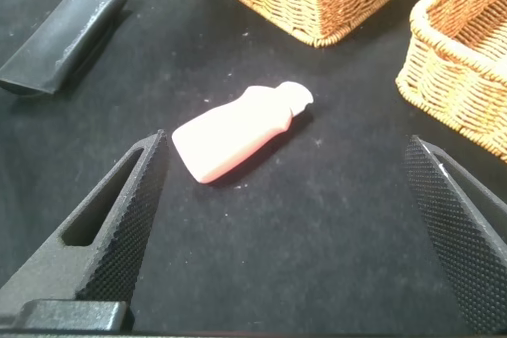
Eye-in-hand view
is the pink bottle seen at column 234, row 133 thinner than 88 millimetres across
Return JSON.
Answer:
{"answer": true}
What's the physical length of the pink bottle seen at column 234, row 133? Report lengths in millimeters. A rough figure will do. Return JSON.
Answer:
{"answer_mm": 117}
